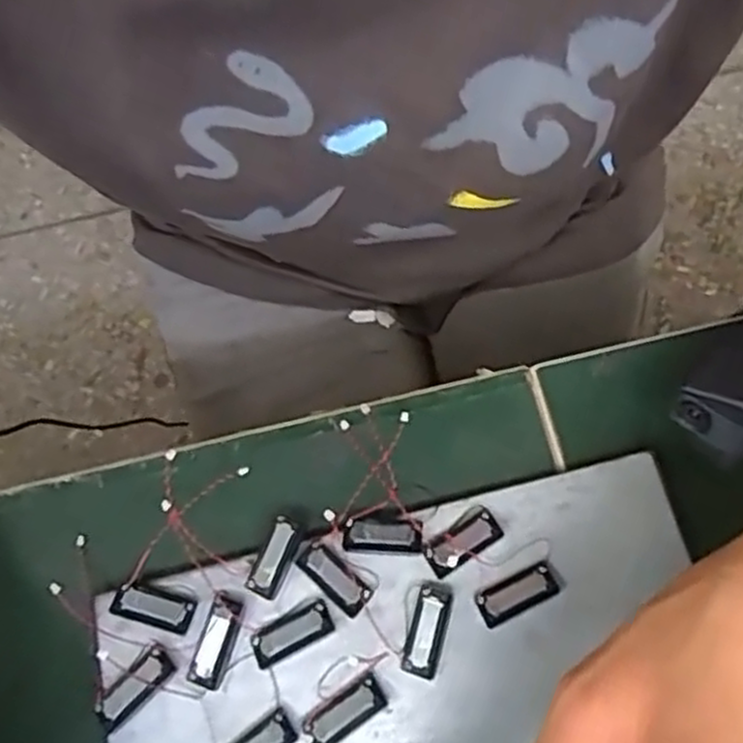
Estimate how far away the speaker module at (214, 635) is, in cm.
25.9
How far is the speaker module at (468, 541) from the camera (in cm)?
26.8
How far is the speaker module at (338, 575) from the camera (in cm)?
26.5
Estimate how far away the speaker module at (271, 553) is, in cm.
27.0
